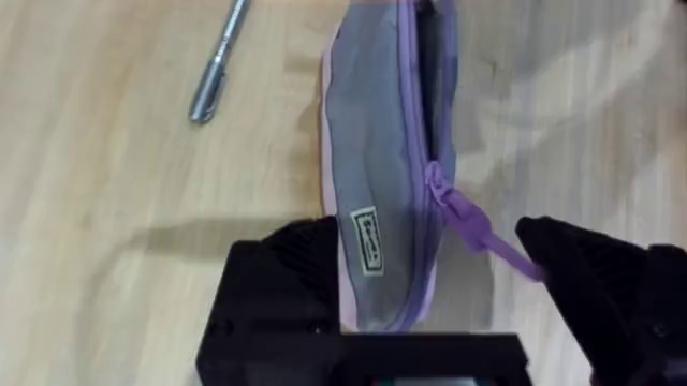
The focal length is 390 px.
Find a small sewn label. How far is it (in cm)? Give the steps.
Location: (363, 216)
Edge pixels: (362, 209), (375, 274)
Span in pixels = √((375 − 362)² + (274 − 209)²) = 66 px
True span ≈ 3.7 cm
Distance = focal length × true span ÷ span in pixels = 390 × 3.7 ÷ 66 = 21.9 cm
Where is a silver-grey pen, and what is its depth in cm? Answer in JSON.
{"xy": [208, 91], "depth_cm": 27.3}
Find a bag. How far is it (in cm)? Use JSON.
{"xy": [392, 198], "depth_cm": 21.1}
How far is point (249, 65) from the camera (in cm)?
28.9
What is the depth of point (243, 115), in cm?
28.3
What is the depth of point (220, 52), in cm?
28.0
